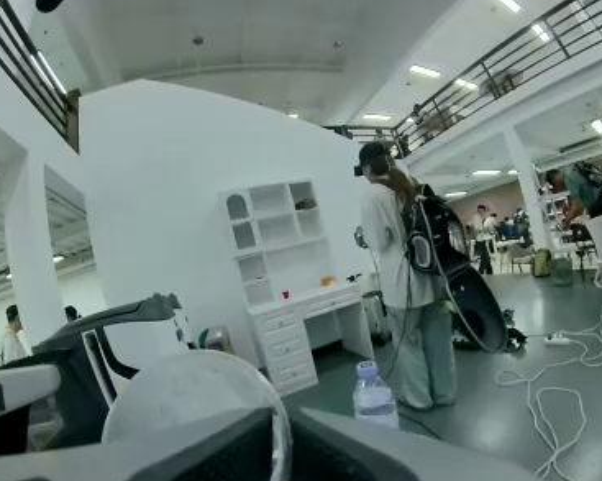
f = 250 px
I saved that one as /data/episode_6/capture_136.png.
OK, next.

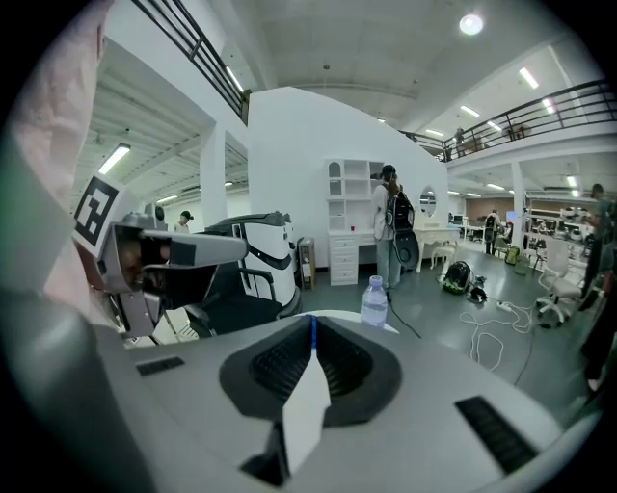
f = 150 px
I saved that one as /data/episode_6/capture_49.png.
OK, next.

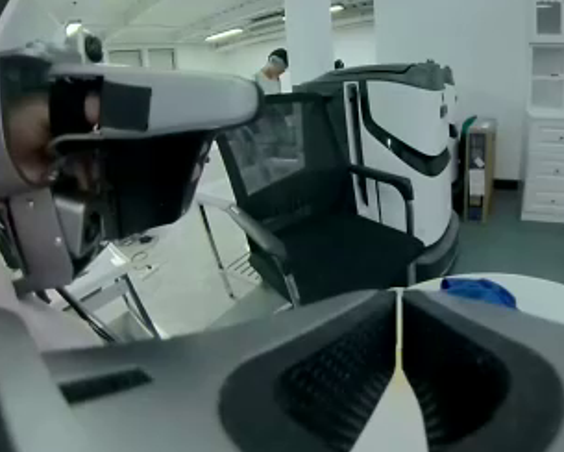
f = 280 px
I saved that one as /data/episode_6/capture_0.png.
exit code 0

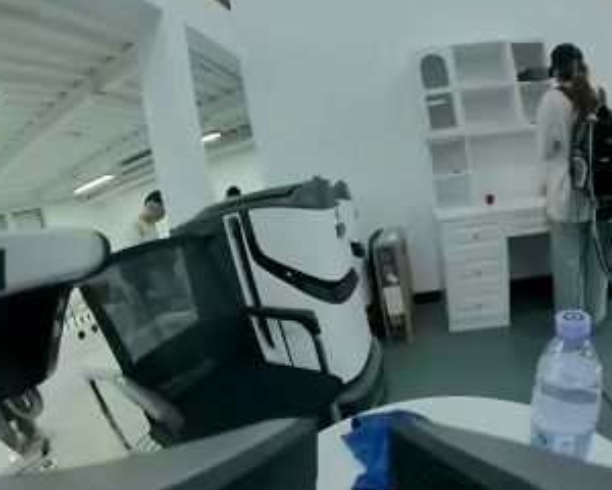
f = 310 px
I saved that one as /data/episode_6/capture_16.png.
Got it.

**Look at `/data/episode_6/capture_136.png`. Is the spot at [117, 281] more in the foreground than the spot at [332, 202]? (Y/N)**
Y

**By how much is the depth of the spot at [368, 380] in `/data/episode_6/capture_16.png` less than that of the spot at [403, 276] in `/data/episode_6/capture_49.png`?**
0.85 m

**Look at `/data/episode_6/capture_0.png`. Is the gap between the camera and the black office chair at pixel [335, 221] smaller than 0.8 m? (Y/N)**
N

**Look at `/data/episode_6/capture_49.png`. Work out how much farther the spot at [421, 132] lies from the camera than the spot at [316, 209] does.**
approx. 1.90 m

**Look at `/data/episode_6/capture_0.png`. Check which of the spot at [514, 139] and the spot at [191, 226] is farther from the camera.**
the spot at [191, 226]

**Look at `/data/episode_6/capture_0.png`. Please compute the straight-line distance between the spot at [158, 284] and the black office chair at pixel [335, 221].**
approx. 1.68 m

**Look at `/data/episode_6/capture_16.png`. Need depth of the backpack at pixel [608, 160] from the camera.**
approx. 1.03 m

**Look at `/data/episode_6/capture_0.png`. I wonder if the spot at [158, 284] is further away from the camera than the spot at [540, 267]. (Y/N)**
Y

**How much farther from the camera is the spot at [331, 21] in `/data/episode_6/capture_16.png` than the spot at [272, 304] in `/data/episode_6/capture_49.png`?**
1.16 m

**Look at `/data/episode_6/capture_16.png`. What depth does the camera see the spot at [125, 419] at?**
approx. 1.83 m

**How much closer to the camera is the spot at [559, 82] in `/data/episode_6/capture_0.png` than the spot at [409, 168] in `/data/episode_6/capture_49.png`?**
1.14 m

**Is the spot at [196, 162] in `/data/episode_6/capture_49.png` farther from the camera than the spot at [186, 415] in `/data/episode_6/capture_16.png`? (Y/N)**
Y

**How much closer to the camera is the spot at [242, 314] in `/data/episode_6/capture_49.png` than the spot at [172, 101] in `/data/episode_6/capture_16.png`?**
0.84 m

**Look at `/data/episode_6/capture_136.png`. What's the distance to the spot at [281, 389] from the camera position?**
approx. 1.75 m

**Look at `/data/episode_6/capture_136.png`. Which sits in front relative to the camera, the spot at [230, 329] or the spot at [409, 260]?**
the spot at [409, 260]

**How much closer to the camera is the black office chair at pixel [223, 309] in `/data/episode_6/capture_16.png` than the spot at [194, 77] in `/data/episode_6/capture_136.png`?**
4.07 m

